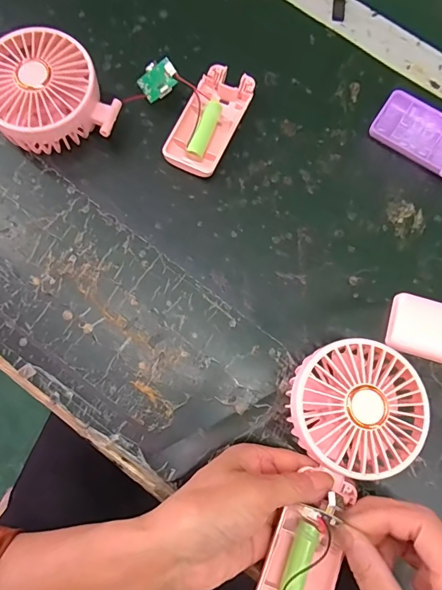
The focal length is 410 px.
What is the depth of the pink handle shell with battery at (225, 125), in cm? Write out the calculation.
Edge pixels: (243, 73), (191, 174)
True span ≈ 9.4 cm
Span in pixels = √((243 - 191)² + (174 - 73)²) = 114 px
Distance from the camera = focal length · true span / span in pixels = 410 · 9.4 / 114 = 33.8 cm
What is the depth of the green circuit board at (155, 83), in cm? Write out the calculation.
Edge pixels: (141, 91), (175, 69)
True span ≈ 3.3 cm
Span in pixels = √((175 - 141)² + (91 - 69)²) = 40 px
Distance from the camera = focal length · true span / span in pixels = 410 · 3.3 / 40 = 33.8 cm
